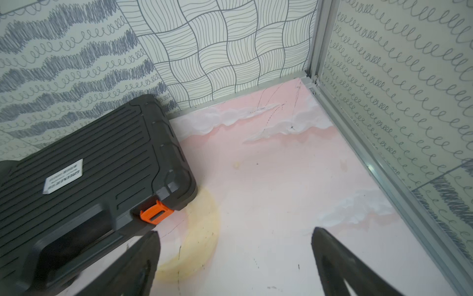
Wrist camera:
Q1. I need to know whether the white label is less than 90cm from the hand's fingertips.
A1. yes

